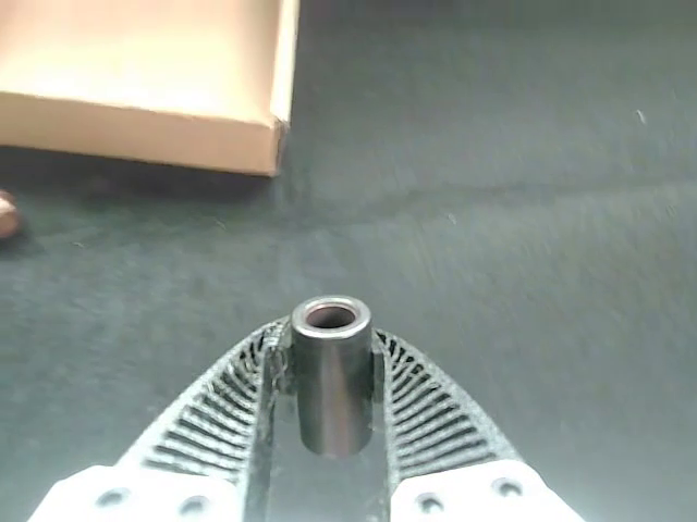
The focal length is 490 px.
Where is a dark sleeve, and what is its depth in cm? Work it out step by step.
Position in the image: (329, 375)
Edge pixels: (330, 296), (333, 458)
Size in the image = √((333 − 330)² + (458 − 296)²) = 162 px
Real size ≈ 4.2 cm
Depth = focal length × real size / size in the image = 490 × 4.2 / 162 = 12.7 cm
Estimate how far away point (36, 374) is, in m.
0.19
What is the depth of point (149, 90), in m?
0.26
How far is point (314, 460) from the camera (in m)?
0.19
